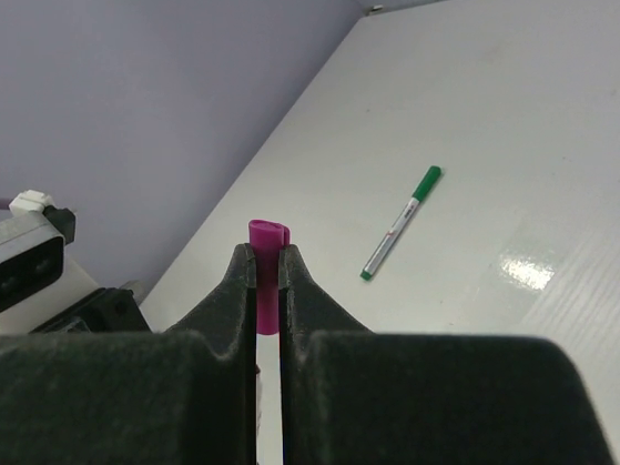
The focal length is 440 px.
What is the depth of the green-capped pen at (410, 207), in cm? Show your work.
True span ≈ 14.2 cm
Edge pixels: (363, 278), (438, 167)
Apparent span = √((438 − 363)² + (278 − 167)²) = 134 px
Depth = focal length × true span / apparent span = 440 × 14.2 / 134 = 46.6 cm
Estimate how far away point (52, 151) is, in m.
0.714
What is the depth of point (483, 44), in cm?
53.7
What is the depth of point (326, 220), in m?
0.556
